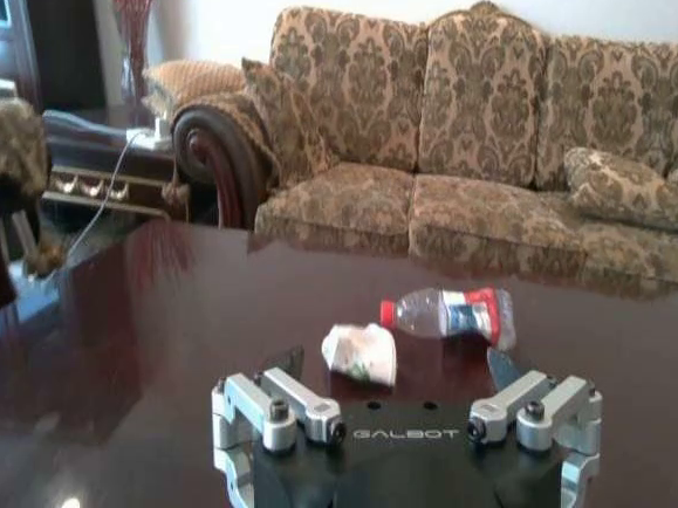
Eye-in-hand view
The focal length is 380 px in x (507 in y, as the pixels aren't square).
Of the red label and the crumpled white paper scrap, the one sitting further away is the red label.
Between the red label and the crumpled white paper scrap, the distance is 0.239 meters.
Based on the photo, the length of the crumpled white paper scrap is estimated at 0.107 meters.
